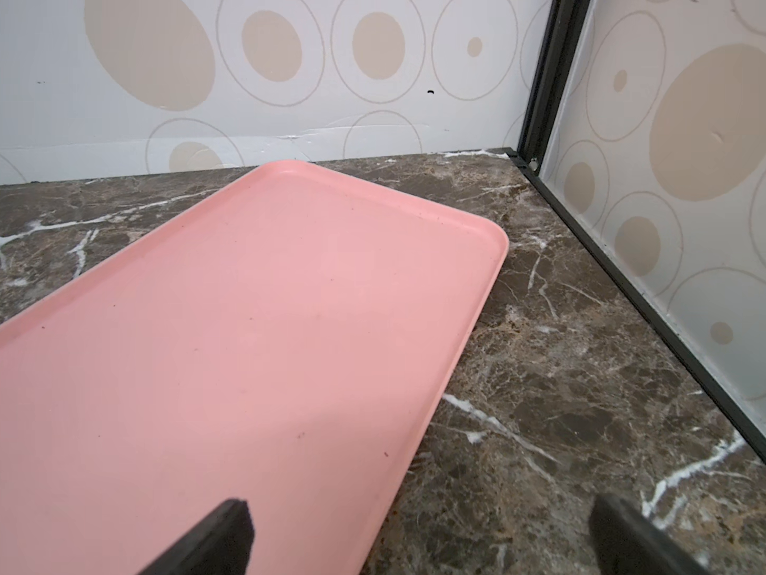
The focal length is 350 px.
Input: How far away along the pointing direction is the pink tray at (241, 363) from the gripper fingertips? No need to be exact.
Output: 13 cm
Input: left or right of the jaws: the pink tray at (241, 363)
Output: left
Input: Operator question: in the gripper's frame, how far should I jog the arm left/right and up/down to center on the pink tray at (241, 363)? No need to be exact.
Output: left by 11 cm; down by 4 cm
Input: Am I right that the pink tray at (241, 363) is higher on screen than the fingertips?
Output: yes
